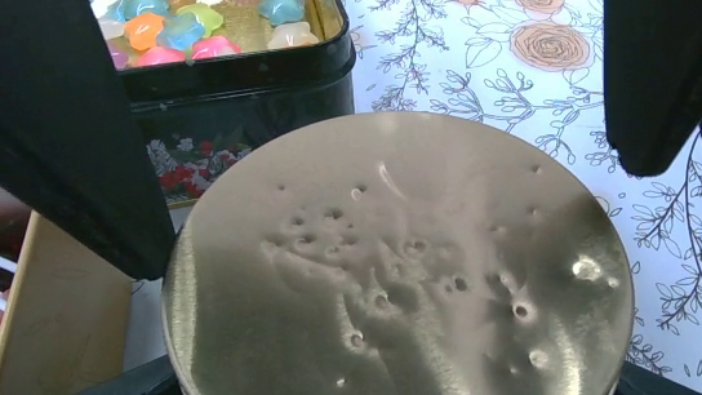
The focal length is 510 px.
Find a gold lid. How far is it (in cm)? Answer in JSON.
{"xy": [400, 294], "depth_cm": 8.4}
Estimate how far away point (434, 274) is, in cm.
8.6
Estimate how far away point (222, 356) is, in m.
0.078
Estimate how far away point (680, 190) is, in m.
0.193
